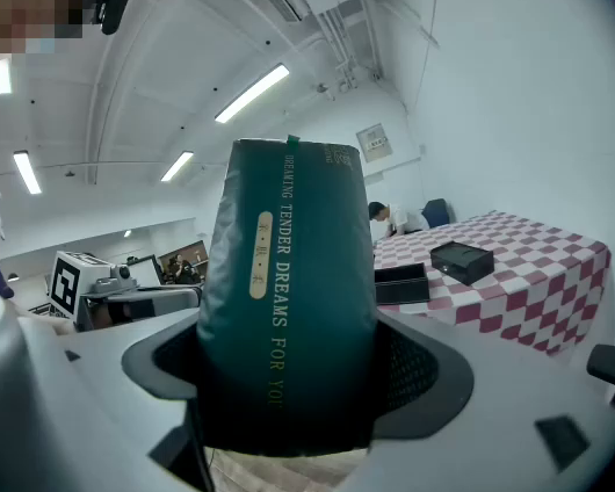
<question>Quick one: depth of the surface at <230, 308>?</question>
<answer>Roughly 0.073 m from the viewpoint.</answer>
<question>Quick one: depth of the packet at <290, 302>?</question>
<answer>Roughly 0.077 m from the viewpoint.</answer>
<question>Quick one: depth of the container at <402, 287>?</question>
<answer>Roughly 0.560 m from the viewpoint.</answer>
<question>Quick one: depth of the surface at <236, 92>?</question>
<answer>Roughly 1.939 m from the viewpoint.</answer>
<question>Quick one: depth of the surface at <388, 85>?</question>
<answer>Roughly 2.109 m from the viewpoint.</answer>
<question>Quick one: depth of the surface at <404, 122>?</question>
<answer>Roughly 2.259 m from the viewpoint.</answer>
